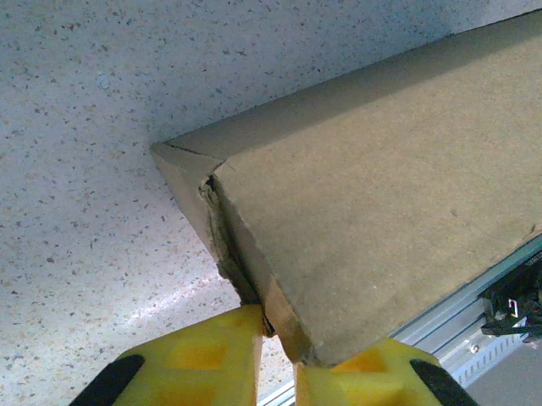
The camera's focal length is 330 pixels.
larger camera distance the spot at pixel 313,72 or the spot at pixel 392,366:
spot at pixel 313,72
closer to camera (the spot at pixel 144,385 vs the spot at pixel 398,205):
spot at pixel 144,385
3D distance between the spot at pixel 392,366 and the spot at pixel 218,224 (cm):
5
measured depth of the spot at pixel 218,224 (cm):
8
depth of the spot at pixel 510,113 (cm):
10
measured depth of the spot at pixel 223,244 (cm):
9
